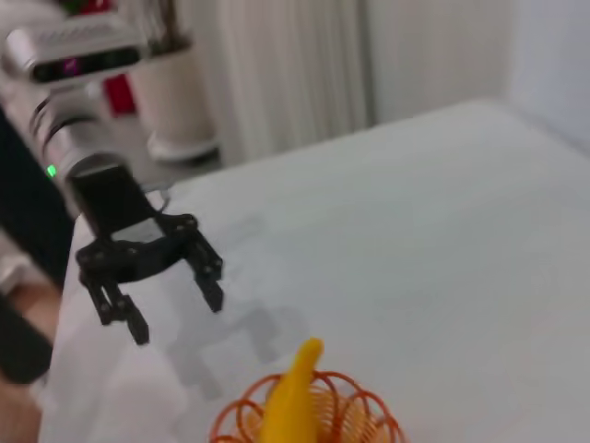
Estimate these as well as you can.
The picture puts the white stand seen at (179, 106) at a depth of 2322 mm.
Out of the surface at (271, 133) and the surface at (238, 268), closest to the camera is the surface at (238, 268).
The vector from the surface at (556, 237) to the white stand seen at (179, 106) has a length of 2002 mm.
Between the surface at (246, 380) and the surface at (556, 237), the one closer to the camera is the surface at (246, 380).
From the lens, the surface at (316, 99) is about 1773 mm away.
From the viewpoint of this photo, the surface at (158, 135) is 2442 mm away.
Measured from the camera, the surface at (423, 213) is 601 mm away.
